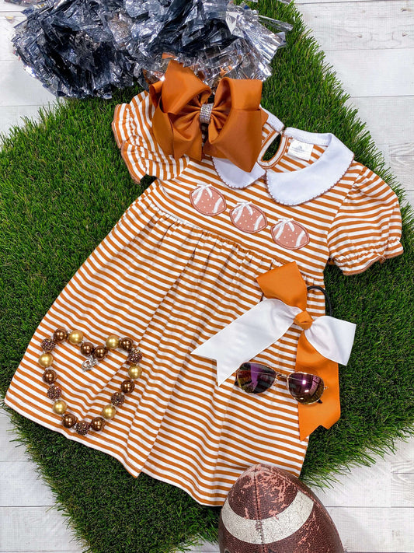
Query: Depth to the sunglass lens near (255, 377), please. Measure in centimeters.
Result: It's 93.7 cm away.
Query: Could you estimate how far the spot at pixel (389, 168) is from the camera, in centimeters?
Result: I'd say 102.2 cm.
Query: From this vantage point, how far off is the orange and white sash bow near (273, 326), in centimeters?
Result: The depth is 93.9 cm.
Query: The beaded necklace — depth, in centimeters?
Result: About 96.1 cm.
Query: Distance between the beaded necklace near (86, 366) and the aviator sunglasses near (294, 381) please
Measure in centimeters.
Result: About 27.6 cm, straight-line.
